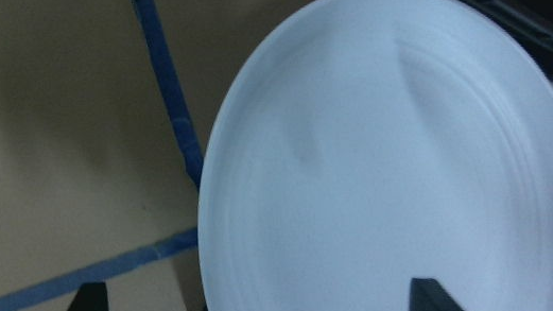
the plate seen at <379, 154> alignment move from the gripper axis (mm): 66 to the right, 30 up
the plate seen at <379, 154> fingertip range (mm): 111
